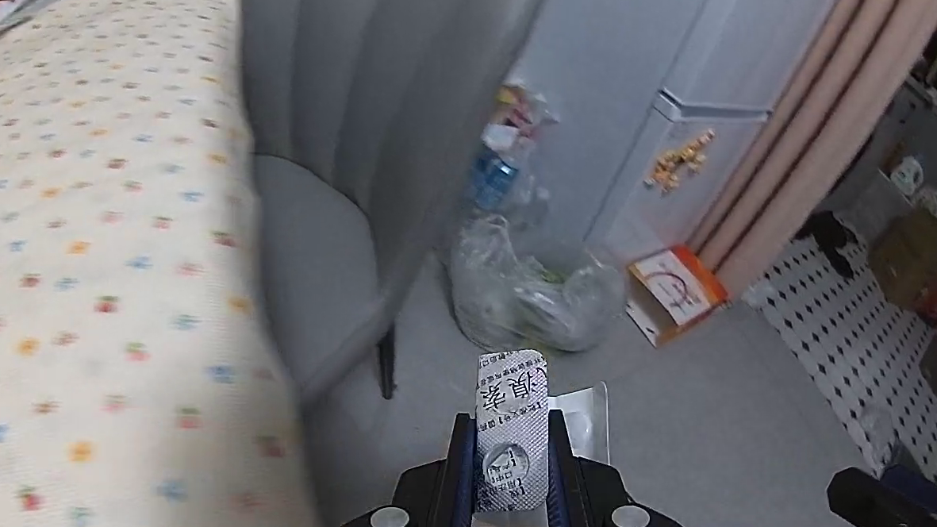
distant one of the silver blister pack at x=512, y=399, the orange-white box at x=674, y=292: The orange-white box.
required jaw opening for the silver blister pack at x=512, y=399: 1.7 centimetres.
